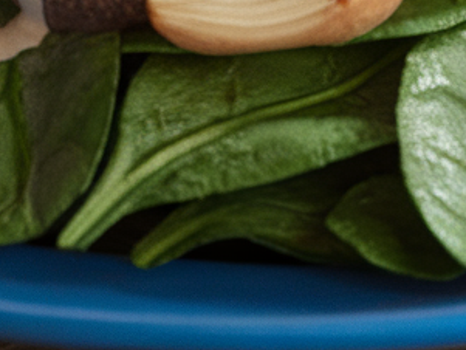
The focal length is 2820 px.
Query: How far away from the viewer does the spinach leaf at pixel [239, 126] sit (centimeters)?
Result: About 50.6 cm from the camera.
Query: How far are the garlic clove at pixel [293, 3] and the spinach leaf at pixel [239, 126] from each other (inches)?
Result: I'd say 1.0 in.
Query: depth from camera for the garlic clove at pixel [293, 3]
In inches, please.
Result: About 20.3 in from the camera.
